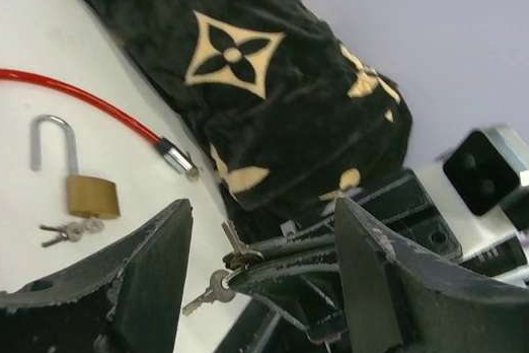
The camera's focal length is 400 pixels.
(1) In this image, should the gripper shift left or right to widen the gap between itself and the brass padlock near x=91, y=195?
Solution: right
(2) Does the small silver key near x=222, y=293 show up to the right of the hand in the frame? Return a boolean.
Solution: False
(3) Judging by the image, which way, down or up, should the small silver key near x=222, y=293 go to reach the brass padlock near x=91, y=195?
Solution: up
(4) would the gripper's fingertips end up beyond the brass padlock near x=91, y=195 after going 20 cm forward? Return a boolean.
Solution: True
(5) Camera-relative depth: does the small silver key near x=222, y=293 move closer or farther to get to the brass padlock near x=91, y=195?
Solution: farther
